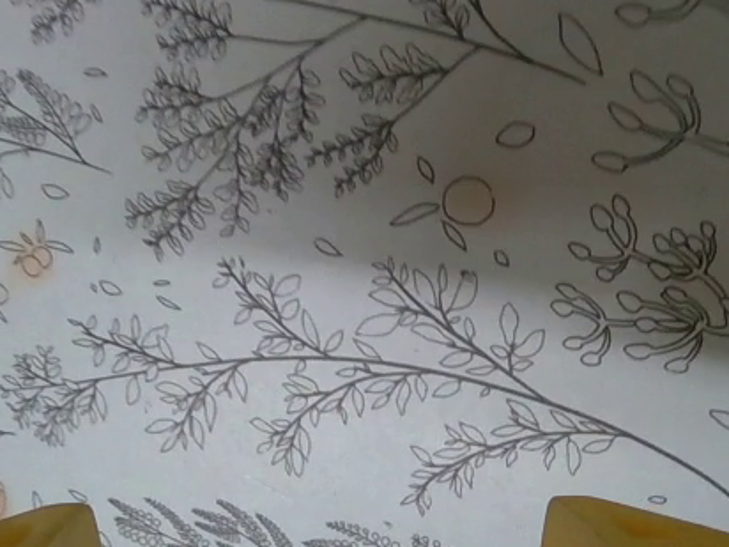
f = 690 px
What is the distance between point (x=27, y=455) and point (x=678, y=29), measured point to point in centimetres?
16.5
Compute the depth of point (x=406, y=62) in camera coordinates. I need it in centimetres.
12.1
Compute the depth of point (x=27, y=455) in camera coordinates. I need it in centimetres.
16.4
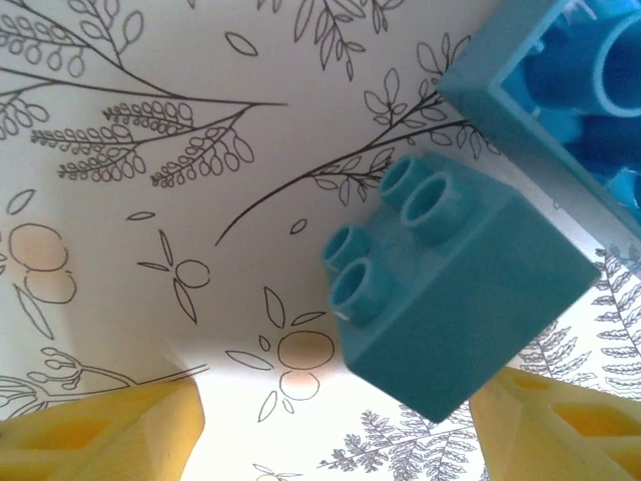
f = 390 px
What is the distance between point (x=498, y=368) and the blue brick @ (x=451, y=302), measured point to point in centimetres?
1.4
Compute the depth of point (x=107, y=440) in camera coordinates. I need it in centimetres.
6.1
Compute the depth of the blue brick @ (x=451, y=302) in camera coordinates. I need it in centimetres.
5.0
